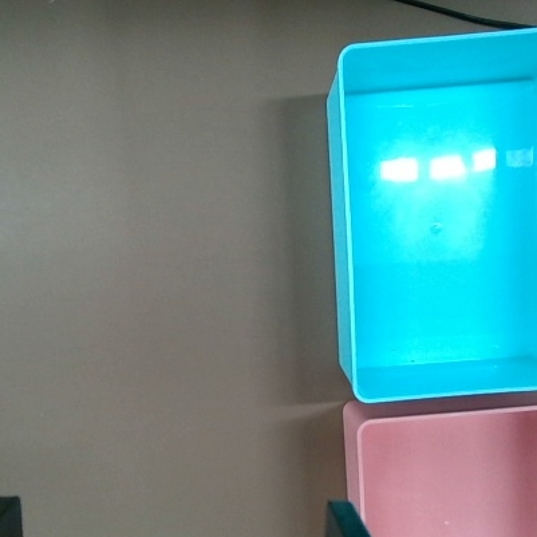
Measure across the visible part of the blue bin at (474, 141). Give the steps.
True size ≈ 32.2 cm
Edges: (471, 35), (488, 391)
Size in the image = √((488 − 471)² + (391 − 35)²) = 356 px
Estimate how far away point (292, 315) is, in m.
0.575
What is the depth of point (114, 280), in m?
0.575
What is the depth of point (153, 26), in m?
0.543
